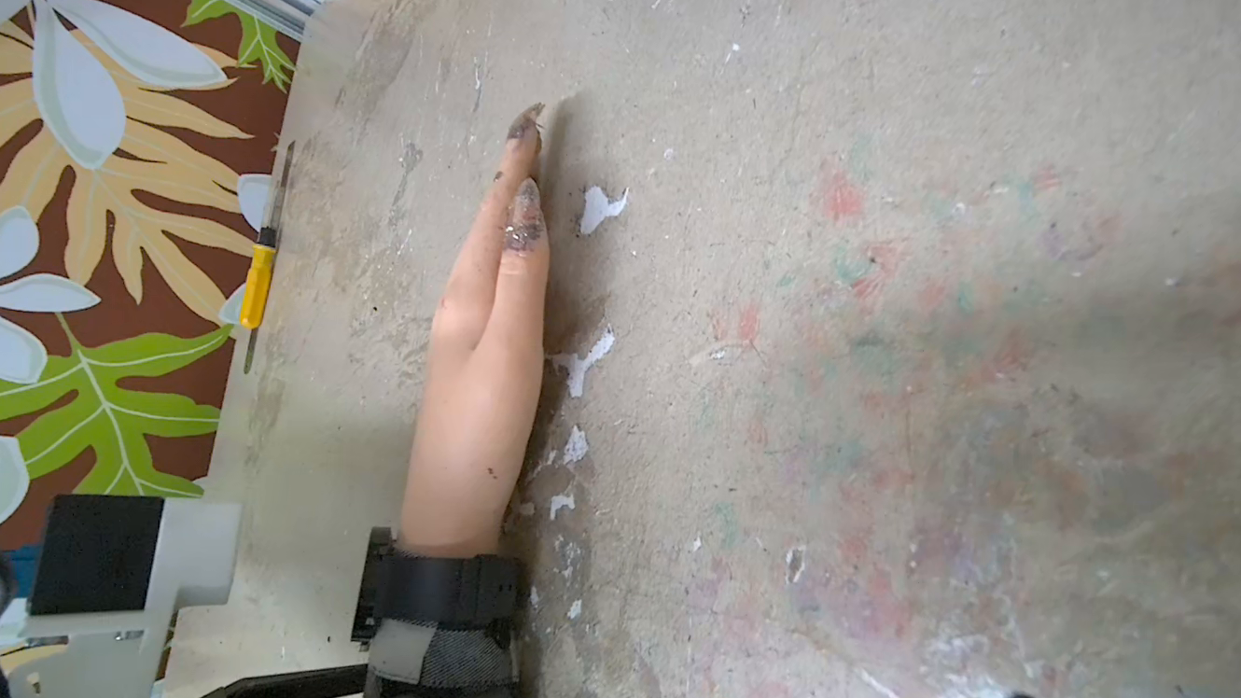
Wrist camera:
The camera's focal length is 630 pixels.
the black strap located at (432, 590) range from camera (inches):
9.0
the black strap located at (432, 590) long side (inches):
2.0
